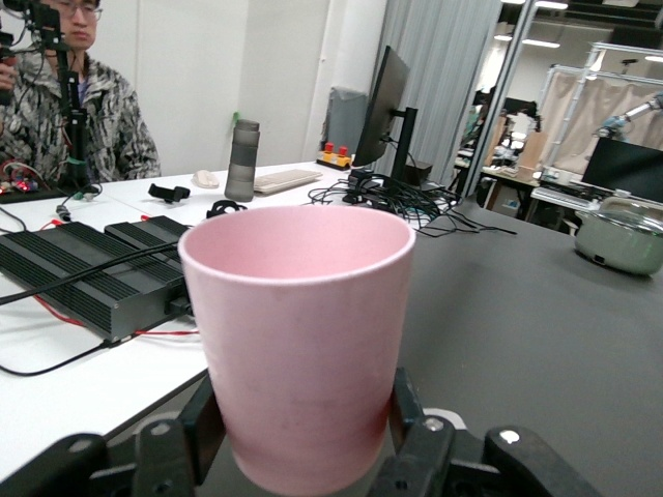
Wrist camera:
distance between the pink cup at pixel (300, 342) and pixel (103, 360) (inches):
17.8
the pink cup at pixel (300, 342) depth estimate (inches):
3.7
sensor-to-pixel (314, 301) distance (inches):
3.6
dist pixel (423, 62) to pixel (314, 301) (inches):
112.4
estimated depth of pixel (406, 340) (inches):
24.0
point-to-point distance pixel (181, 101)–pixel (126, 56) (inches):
15.8
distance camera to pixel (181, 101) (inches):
92.4
